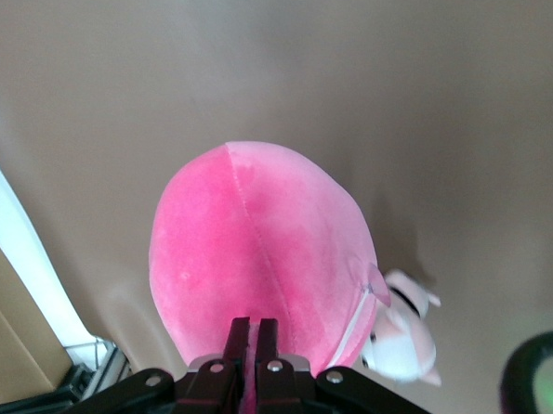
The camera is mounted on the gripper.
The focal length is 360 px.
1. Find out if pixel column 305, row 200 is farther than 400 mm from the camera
no
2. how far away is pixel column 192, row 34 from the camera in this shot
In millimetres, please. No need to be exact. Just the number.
468
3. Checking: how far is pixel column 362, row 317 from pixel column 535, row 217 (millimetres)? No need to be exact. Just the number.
565
